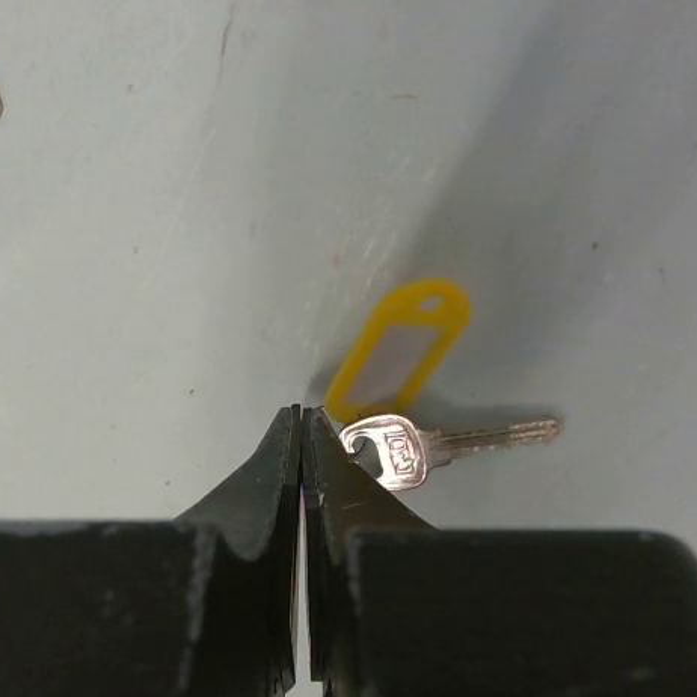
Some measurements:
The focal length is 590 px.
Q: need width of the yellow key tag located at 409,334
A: 1.9 centimetres.
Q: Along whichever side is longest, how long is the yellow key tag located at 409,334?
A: 4.3 centimetres.
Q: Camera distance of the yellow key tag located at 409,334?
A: 13.9 centimetres.
